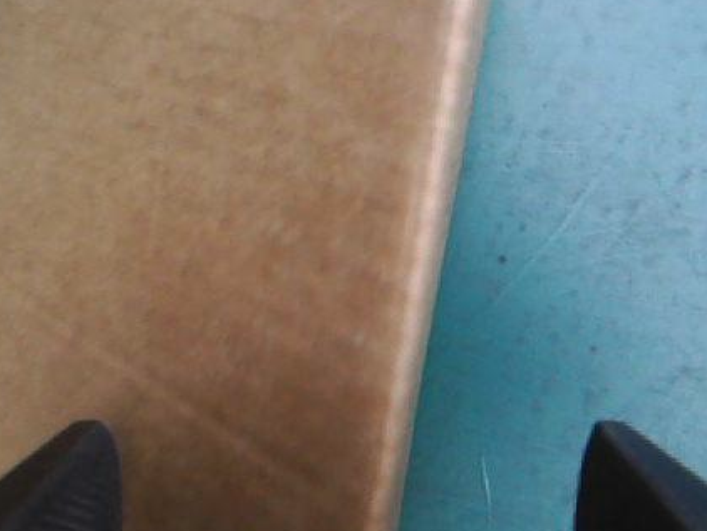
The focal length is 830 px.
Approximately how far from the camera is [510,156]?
0.702 ft

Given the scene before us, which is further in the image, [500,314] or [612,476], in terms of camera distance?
[500,314]

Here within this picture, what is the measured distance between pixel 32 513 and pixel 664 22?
7.26 inches

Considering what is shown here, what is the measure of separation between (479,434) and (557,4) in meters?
0.112

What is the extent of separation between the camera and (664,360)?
209mm

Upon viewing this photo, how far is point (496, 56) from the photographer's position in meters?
0.214

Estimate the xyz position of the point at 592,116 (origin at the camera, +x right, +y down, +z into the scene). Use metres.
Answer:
(0.060, -0.038, 0.211)

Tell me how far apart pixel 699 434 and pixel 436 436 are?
0.064 m

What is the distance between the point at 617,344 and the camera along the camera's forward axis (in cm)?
21.0

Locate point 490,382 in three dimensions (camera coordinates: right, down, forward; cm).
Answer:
(3.5, 3.0, 21.5)

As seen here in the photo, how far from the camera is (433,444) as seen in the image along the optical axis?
8.58 inches

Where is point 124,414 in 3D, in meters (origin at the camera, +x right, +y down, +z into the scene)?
(-0.041, 0.027, 0.147)

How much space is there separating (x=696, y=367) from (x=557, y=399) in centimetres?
3.4

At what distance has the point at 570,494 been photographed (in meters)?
0.212

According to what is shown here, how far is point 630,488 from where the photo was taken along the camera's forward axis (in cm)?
10.3

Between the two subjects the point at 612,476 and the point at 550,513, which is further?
the point at 550,513

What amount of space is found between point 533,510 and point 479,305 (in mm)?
54

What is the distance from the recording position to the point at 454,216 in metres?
0.216

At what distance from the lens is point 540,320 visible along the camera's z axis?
8.39 inches

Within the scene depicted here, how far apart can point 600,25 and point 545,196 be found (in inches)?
1.76
